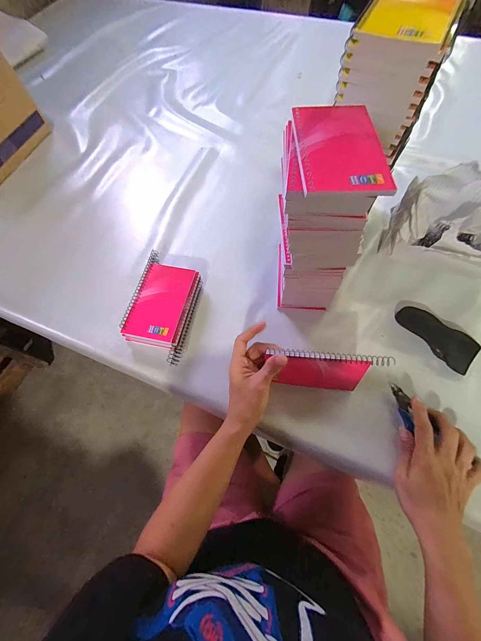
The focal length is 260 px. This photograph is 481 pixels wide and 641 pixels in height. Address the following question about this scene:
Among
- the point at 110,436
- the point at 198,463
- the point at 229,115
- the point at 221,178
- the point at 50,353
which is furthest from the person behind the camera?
the point at 50,353

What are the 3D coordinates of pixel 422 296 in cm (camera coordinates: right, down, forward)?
(30.5, -4.1, 44.2)

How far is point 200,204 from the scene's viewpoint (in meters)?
0.55

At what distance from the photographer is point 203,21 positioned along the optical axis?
0.90m

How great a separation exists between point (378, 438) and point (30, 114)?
3.080 ft

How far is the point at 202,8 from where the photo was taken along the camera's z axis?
934 mm

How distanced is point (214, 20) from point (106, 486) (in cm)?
176.6

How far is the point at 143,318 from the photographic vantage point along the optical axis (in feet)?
1.33

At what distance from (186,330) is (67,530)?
1114 millimetres

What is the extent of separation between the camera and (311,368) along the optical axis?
0.35m

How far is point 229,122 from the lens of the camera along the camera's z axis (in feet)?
2.19

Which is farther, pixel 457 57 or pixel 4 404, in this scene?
pixel 4 404

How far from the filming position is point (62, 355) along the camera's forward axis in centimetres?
118.6

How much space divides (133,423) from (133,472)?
20.5 cm

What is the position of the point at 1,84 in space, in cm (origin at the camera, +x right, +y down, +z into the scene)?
(-48.3, -47.9, 53.4)

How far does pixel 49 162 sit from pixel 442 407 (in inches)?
34.93

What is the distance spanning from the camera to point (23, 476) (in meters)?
1.01

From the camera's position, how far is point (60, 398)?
112.5cm

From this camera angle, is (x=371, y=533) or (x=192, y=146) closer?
(x=371, y=533)

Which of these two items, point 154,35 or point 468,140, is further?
point 154,35

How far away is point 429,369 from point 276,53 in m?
1.00

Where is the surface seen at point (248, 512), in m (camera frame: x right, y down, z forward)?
(0.014, 0.326, 0.449)

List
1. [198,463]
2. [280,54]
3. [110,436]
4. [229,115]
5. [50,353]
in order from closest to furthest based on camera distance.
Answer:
[198,463] < [229,115] < [280,54] < [110,436] < [50,353]
